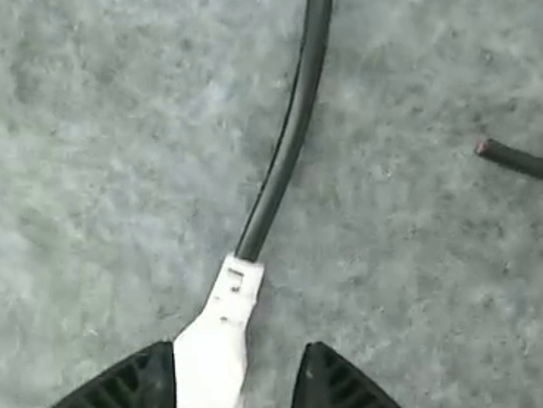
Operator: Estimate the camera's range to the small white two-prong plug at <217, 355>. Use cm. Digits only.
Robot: 15
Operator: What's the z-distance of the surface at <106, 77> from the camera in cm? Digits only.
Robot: 15
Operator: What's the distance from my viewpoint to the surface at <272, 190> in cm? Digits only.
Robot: 15
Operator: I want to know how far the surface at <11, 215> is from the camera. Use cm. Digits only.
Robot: 15
